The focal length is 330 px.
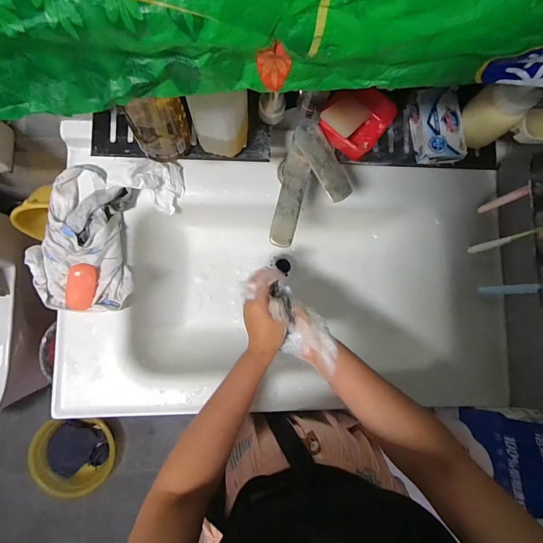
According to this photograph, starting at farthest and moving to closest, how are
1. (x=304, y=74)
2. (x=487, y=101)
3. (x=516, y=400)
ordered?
(x=516, y=400) → (x=487, y=101) → (x=304, y=74)

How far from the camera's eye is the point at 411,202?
0.678 m

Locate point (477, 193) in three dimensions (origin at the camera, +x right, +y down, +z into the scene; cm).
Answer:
(39.4, -14.9, 63.2)

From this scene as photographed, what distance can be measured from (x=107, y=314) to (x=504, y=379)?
0.731 metres

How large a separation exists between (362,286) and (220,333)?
32.8cm

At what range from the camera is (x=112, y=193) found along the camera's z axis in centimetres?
54.7

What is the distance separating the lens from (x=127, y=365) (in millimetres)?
570

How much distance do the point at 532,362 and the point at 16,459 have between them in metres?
1.592

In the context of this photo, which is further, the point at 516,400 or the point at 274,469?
the point at 516,400

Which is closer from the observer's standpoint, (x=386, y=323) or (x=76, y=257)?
(x=76, y=257)

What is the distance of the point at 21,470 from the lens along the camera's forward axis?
120.0 centimetres

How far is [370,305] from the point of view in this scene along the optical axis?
0.738 m

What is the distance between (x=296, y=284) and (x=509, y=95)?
493 millimetres

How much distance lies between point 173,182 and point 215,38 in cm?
42.3

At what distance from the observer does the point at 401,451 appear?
416mm

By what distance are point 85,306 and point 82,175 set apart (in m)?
0.228

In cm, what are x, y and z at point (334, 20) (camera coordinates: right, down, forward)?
(3.6, -14.3, 18.9)

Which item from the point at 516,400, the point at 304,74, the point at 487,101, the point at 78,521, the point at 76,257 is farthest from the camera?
the point at 78,521

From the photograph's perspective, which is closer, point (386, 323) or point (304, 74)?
point (304, 74)

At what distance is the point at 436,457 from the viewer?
388mm

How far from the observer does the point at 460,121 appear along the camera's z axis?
0.458 meters

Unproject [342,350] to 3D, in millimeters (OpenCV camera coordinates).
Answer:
(102, 114, 477)

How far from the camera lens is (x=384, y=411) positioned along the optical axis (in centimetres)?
43.6
